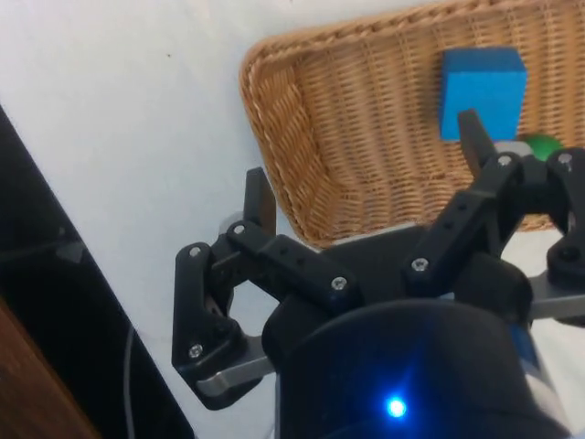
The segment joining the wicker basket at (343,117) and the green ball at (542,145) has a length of 152 mm.
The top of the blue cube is 65 mm above the table.
